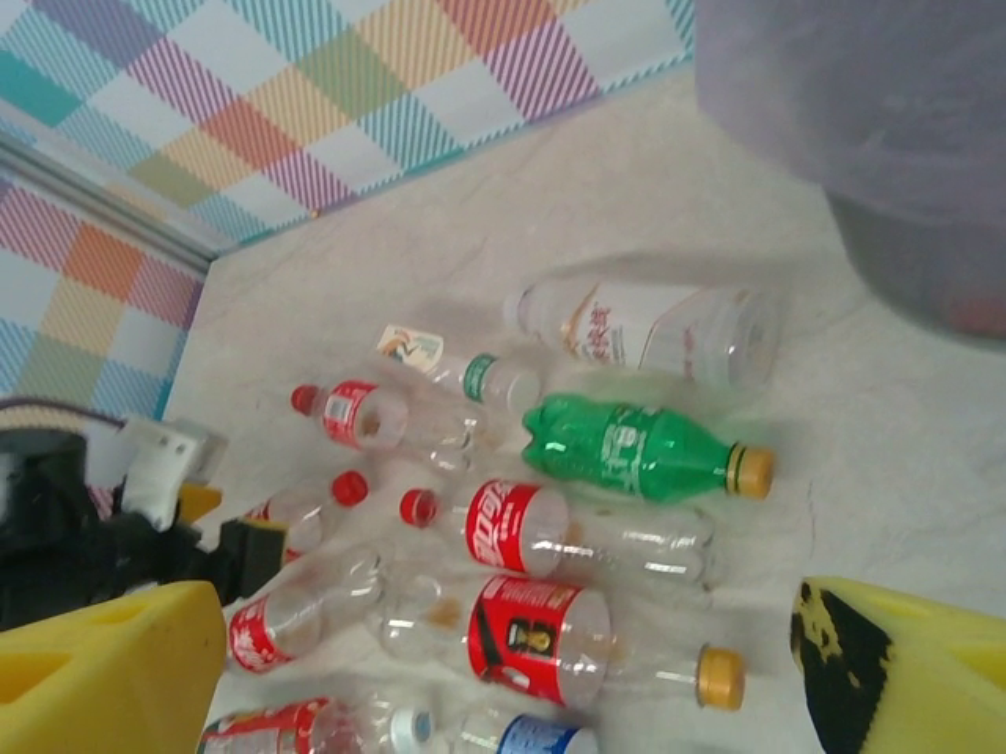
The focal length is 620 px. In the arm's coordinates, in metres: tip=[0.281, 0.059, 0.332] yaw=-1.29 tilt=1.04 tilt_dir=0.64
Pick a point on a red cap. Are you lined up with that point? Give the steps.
Red cap: at (417, 509)
Where the gripper would land if it went straight down: (810, 673)
Error right in the picture ≈ -0.250 m
Error up in the picture ≈ 0.123 m
Picture right, in the arm's axes = (cos(yaw), sin(yaw)) = (cos(-1.29), sin(-1.29)) = (0.277, -0.961)
Picture up, in the arm's axes = (-sin(yaw), cos(yaw)) = (0.961, 0.277)
Move = error right × picture right + error up × picture up = -0.250 × (0.277, -0.961) + 0.123 × (0.961, 0.277) = (0.049, 0.274) m
Goal = tip + move = (0.281, 0.059) + (0.049, 0.274) = (0.330, 0.333) m
Distance to move = √(0.049² + 0.274²) = 0.278 m
Lined up (within 0.02 m)? 0.278 ≥ 0.02, so no
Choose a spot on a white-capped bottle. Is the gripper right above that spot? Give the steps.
White-capped bottle: at (711, 336)
Where the gripper would land if it went straight down: (810, 673)
Error right in the picture ≈ -0.005 m
Error up in the picture ≈ 0.181 m
Picture right, in the arm's axes = (cos(yaw), sin(yaw)) = (cos(-1.29), sin(-1.29)) = (0.277, -0.961)
Picture up, in the arm's axes = (-sin(yaw), cos(yaw)) = (0.961, 0.277)
Move = error right × picture right + error up × picture up = -0.005 × (0.277, -0.961) + 0.181 × (0.961, 0.277) = (0.173, 0.055) m
Goal = tip + move = (0.281, 0.059) + (0.173, 0.055) = (0.454, 0.114) m
Distance to move = √(0.173² + 0.055²) = 0.182 m
Lined up (within 0.02 m)? 0.182 ≥ 0.02, so no
